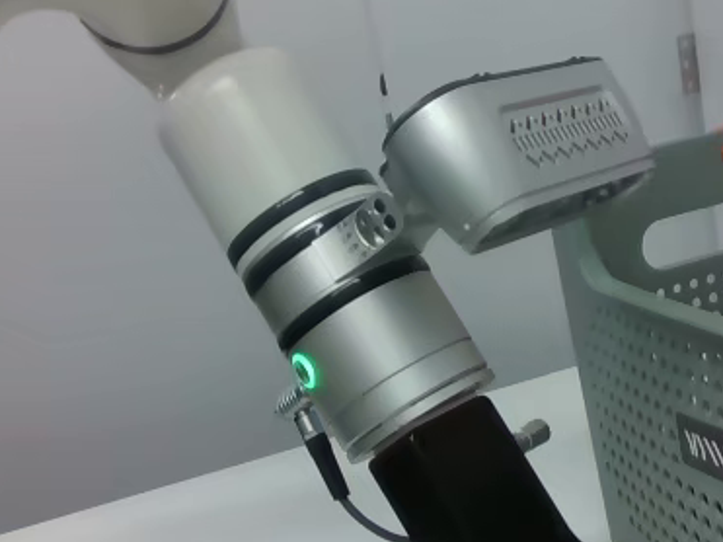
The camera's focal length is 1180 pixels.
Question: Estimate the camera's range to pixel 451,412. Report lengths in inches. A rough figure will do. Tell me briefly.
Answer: Depth: 15 in.

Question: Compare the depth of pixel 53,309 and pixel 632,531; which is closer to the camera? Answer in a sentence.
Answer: Pixel 632,531 is in front.

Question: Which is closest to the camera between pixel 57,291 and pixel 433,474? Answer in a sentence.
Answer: That's pixel 433,474.

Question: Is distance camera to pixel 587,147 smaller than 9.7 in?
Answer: No

